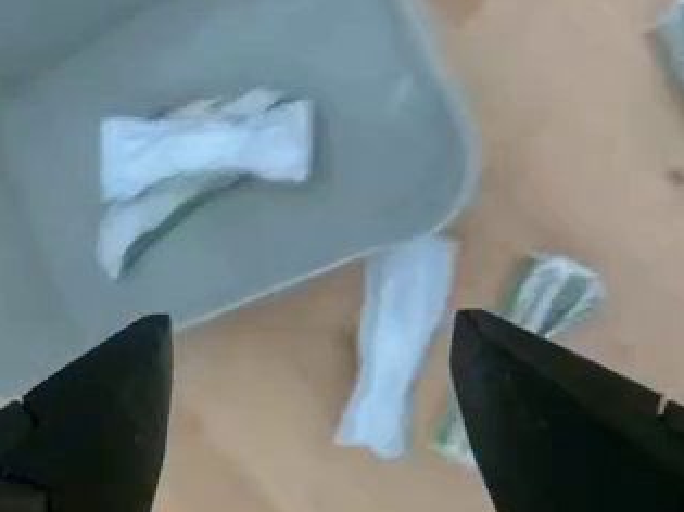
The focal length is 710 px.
Question: Say how far point column 515, row 77 is from the white strip at column 398, row 346.
Answer: 4.3 inches.

Question: Which has more distance from the camera: the white strip at column 398, row 346 or point column 33, row 419?
Answer: The white strip at column 398, row 346.

Question: For my depth test, please say which of point column 22, row 152 and point column 663, row 5 is the farther object.
Answer: Point column 22, row 152.

Question: How far is point column 22, row 152 away from point column 563, row 263?
Answer: 9.1 inches.

Question: So how far away from us is point column 515, row 77 in this picture?
Answer: 10.5 inches.

Question: camera to point column 118, row 213 distance pls
Answer: 11.4 inches.

